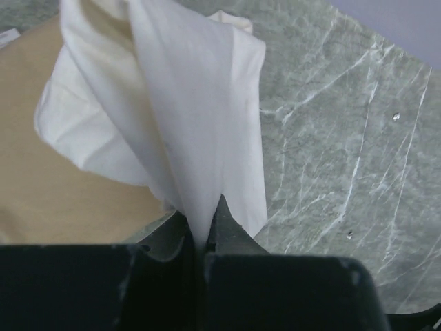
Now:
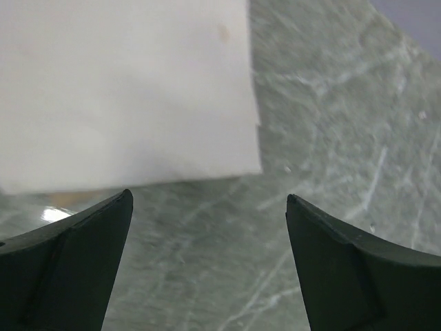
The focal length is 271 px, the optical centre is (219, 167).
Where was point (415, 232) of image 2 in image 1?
[391, 230]
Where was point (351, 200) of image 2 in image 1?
[326, 216]
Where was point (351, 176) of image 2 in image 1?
[324, 194]
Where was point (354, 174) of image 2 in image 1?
[328, 192]
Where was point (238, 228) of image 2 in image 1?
hidden
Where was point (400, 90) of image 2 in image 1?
[371, 96]
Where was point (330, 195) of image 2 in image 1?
[304, 217]
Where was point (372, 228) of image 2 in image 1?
[349, 237]
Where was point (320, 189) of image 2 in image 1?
[293, 214]
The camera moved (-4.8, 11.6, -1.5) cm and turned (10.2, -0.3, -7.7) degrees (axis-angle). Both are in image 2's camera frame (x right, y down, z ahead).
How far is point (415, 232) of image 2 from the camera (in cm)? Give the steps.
Same point in image 1: (391, 230)
Lens distortion: small
With the camera's turn undone = (391, 230) rotated by (-10.2, 0.3, 7.7) degrees = (391, 309)
Shift in y = 309 - 232 = 77 px
Pixels from centre = 309 - 167 = 142 px
Depth = (focal length × move down - pixels from centre × move ahead) / shift = (271 × 11.6 - 142 × (-1.5)) / 77 = (3143.6 - (-213)) / 77 = 3356.6 / 77 = 43.6 cm
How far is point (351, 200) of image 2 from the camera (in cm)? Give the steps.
Same point in image 1: (326, 216)
Lens distortion: small
With the camera's turn undone = (326, 216) rotated by (-10.2, 0.3, 7.7) degrees = (322, 283)
Shift in y = 283 - 200 = 83 px
Pixels from centre = 283 - 167 = 116 px
Depth = (focal length × move down - pixels from centre × move ahead) / shift = (271 × 11.6 - 116 × (-1.5)) / 83 = (3143.6 - (-174)) / 83 = 3317.6 / 83 = 40.0 cm
